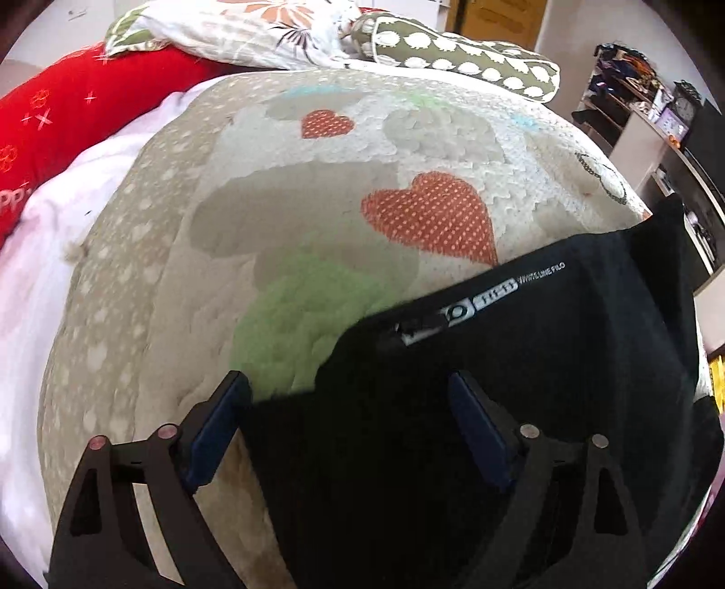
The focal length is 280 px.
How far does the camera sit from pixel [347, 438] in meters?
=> 0.103
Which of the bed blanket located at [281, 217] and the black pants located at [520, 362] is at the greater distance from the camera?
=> bed blanket
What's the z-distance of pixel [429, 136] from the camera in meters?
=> 0.217
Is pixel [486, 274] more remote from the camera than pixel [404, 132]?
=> no
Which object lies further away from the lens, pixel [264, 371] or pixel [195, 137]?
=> pixel [195, 137]
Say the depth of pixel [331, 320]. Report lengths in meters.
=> 0.132
